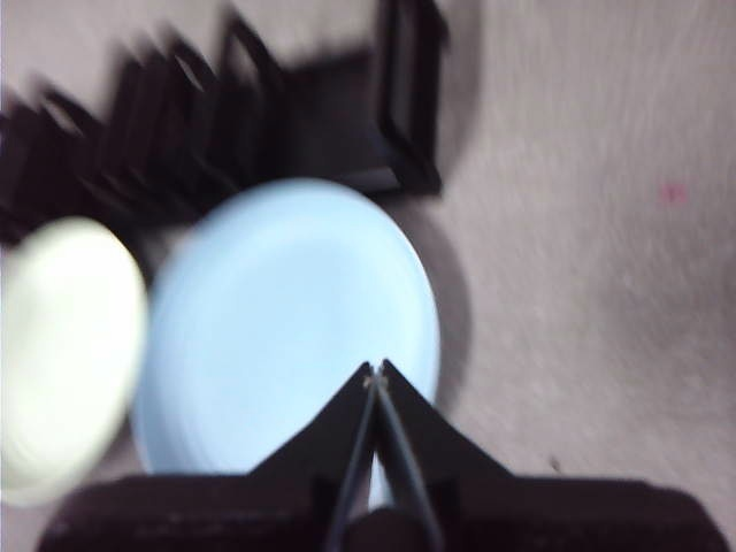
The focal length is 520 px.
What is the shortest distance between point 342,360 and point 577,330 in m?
0.127

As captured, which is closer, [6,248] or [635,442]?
[635,442]

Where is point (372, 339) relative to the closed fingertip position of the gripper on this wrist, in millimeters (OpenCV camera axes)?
(-3, 11, 155)

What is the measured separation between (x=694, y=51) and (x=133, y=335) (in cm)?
38.1

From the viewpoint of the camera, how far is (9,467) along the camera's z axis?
369mm

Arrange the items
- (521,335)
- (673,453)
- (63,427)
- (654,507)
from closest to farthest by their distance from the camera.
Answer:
(654,507) < (673,453) < (521,335) < (63,427)

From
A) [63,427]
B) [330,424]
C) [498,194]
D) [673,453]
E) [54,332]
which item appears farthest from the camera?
[54,332]

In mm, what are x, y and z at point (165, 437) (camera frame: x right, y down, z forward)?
(-128, 98, 314)

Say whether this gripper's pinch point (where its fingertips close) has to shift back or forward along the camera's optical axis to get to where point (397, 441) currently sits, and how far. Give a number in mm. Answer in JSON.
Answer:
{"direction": "back", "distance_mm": 41}

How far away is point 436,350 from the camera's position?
0.261 metres

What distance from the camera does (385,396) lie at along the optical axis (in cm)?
10.8

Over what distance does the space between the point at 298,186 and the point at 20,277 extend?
26.9 centimetres

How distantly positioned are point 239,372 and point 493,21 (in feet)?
0.874

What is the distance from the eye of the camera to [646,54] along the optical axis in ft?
0.871

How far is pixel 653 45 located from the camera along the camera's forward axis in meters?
0.265

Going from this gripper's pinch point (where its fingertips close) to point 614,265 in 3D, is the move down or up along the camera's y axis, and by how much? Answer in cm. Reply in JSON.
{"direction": "up", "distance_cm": 3.0}

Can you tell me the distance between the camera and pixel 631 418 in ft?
0.737

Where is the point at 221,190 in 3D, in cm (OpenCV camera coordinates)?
(-10.2, -5.5, 34.0)

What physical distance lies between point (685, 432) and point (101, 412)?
352mm

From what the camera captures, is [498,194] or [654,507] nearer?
[654,507]

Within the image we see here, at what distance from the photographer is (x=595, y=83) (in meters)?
0.273

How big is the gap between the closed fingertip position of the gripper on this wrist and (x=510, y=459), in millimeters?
139

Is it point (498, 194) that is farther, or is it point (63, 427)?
point (63, 427)

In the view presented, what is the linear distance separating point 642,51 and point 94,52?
506 mm

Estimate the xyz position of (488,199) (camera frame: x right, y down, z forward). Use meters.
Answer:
(0.061, -0.041, 0.283)

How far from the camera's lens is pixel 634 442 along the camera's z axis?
222 mm

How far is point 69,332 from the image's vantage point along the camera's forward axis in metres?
0.410
